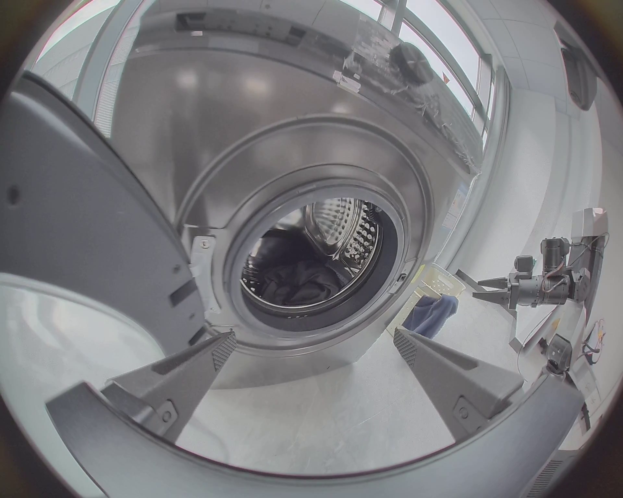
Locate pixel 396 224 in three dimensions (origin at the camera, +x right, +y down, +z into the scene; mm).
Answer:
(136, -39, 253)

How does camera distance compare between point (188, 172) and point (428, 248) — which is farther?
point (428, 248)

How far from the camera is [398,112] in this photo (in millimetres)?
150

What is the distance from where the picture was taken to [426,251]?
0.333 meters

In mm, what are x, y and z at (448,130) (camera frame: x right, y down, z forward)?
(207, -178, 176)

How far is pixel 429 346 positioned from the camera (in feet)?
0.214

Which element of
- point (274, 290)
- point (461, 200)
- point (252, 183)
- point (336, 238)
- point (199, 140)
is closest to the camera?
point (199, 140)

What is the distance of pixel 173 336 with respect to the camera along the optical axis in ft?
0.409

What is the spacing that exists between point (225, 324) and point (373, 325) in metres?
0.377

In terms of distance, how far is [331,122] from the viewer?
0.480 feet

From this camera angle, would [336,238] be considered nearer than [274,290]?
No

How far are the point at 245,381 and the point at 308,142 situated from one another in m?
0.577

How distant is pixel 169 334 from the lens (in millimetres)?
120

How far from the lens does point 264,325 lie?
0.935ft

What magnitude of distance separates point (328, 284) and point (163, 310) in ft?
1.166

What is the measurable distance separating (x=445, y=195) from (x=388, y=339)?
766mm

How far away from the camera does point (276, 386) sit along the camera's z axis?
1.496 feet

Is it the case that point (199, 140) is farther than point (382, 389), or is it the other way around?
point (382, 389)

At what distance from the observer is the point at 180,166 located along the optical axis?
0.399 ft

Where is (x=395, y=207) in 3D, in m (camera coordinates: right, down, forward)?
(0.126, -0.062, 0.235)

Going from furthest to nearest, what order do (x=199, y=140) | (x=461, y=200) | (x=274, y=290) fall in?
(x=274, y=290)
(x=461, y=200)
(x=199, y=140)

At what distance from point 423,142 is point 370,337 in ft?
1.747

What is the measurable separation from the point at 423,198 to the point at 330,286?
0.944 feet
